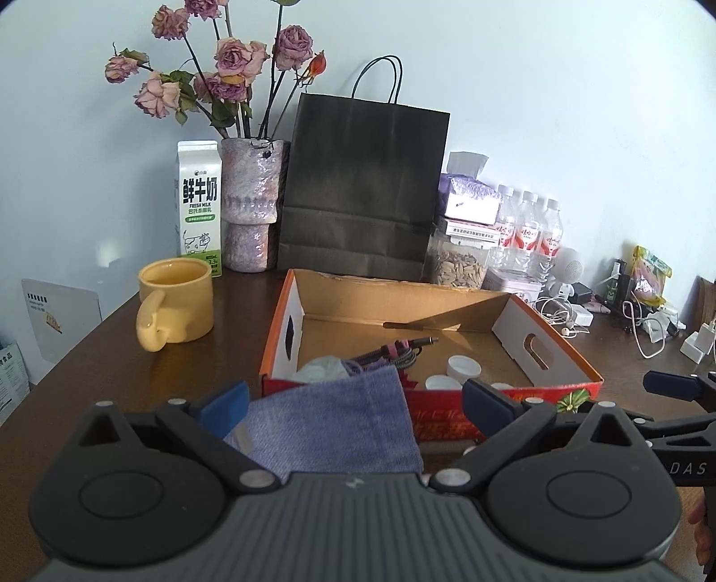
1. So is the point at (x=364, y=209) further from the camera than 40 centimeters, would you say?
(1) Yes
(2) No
1
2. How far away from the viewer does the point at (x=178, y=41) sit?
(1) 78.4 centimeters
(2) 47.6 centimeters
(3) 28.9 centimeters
2
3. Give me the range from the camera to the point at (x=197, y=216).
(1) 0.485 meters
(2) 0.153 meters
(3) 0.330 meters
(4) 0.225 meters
1
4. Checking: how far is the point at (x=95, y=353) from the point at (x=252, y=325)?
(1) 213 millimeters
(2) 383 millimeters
1
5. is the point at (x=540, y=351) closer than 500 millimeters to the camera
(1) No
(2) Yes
2
